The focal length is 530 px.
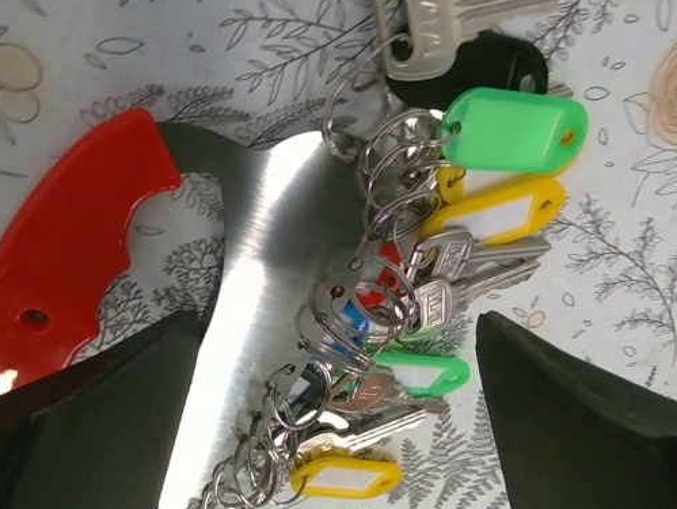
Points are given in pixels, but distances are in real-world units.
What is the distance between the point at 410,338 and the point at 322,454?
51mm

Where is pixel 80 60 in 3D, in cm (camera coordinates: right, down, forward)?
(-5.5, -4.1, 11.1)

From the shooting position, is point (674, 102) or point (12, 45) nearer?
point (12, 45)

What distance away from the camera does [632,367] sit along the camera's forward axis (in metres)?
0.22

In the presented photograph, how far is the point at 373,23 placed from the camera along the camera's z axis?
125 mm

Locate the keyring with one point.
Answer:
[365,302]

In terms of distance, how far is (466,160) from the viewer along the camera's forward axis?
141 millimetres

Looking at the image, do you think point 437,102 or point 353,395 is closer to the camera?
point 437,102

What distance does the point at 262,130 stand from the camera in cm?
13.0

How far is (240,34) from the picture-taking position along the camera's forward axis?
0.12 meters

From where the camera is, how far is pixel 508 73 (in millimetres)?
136

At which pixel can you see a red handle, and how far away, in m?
(59, 243), 0.122 m

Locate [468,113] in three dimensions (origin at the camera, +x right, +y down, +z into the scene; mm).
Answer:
(33, -36, 133)

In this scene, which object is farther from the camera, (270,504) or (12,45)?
(270,504)

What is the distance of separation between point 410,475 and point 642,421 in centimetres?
15.8

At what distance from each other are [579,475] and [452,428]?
5.05 inches

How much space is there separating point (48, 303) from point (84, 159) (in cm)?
3.9

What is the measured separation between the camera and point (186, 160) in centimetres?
12.6

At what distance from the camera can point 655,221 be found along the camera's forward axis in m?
0.18
